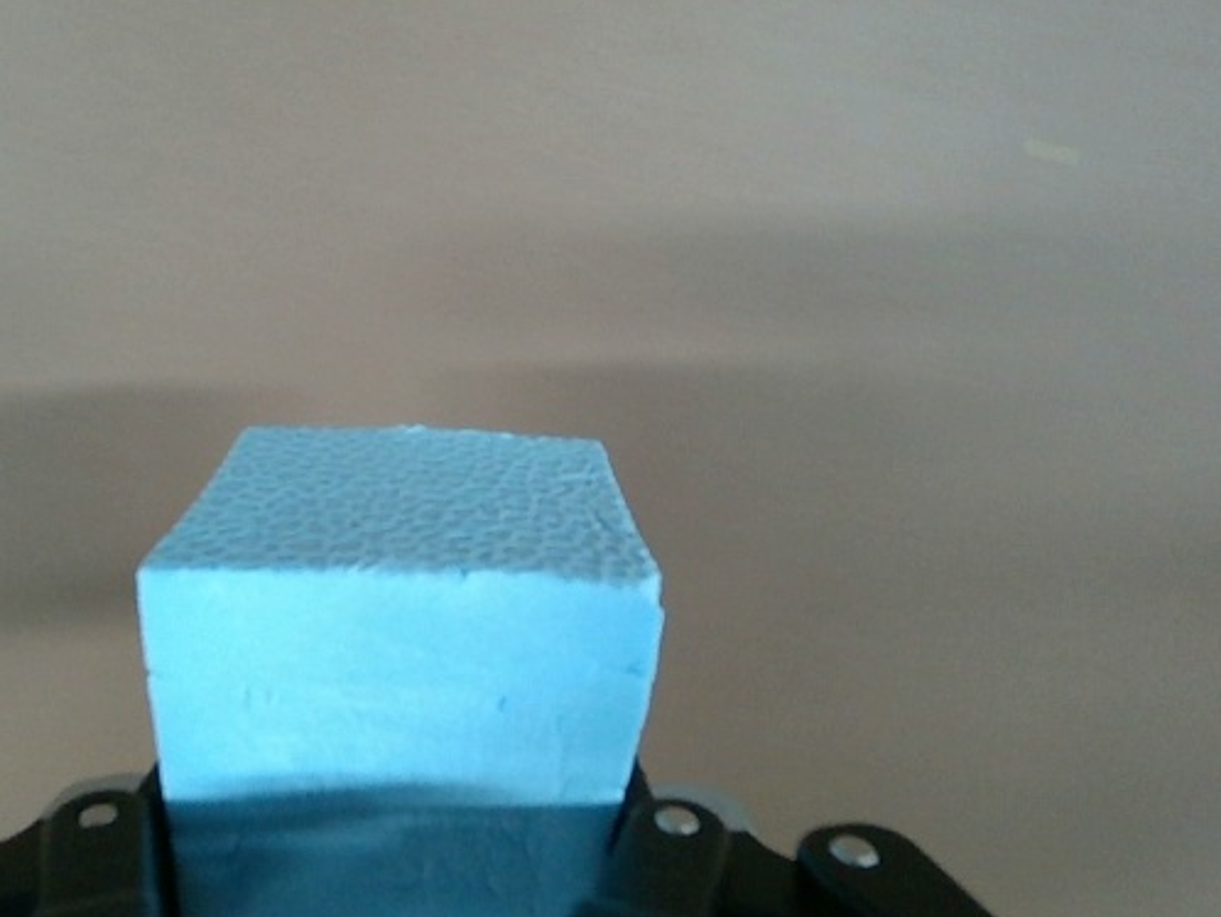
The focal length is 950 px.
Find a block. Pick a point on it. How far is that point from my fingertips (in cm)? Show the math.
Where the fingertips would meet: at (411, 769), depth ≈ 16.4 cm
Block: at (400, 621), depth ≈ 10.3 cm
Forward = object depth − fingertip depth = 10.3 − 16.4 = -6.1 cm
Right of the fingertips ≈ 0.3 cm
Down from the fingertips ≈ -3.9 cm
Total distance = √(forward² + right² + down²) = √((-6.1)² + 0.3² + (-3.9)²) = 7.2 cm
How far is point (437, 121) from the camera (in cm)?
27.5
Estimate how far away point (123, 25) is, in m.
0.257
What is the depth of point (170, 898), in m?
0.115
